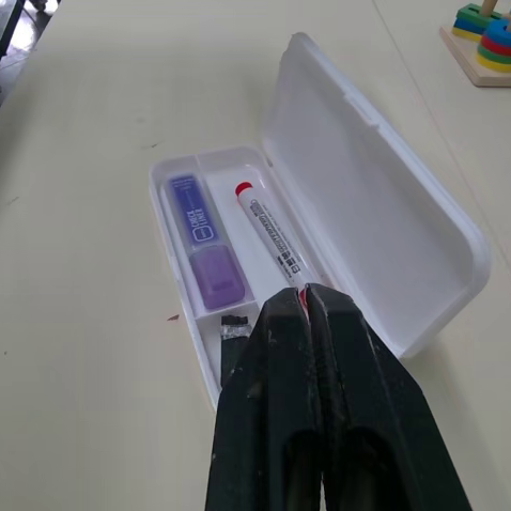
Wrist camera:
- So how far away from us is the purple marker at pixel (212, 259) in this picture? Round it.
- Approximately 27 centimeters.
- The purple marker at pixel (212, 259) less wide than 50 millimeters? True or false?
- True.
